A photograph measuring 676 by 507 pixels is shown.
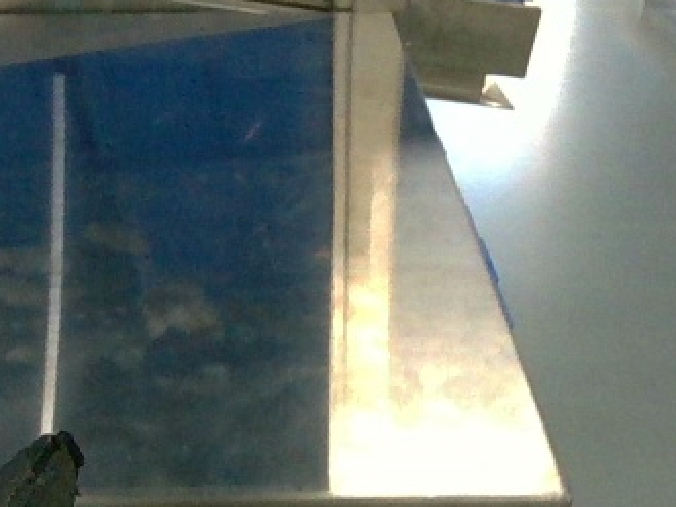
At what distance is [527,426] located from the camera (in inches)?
10.17

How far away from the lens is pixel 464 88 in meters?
0.818

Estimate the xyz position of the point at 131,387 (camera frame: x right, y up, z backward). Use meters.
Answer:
(-0.069, -0.045, -0.273)

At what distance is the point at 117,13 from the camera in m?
0.733

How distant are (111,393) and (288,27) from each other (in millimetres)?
477

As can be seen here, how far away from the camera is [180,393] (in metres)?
0.271

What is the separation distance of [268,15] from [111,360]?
0.503 m

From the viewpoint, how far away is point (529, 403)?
0.267 meters

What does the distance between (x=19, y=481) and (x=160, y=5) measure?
699 millimetres

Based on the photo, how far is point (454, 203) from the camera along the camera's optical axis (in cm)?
40.6

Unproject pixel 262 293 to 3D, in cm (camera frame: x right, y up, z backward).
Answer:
(-3.0, -1.6, -32.6)

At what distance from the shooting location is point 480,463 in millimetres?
244

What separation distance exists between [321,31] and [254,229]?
348mm

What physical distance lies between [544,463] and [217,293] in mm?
144

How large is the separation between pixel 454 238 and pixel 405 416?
0.417ft

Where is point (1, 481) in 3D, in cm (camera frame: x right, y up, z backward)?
(-3.7, -2.5, -8.8)

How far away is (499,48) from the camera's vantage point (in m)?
0.792

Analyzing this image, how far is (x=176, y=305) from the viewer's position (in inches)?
12.48
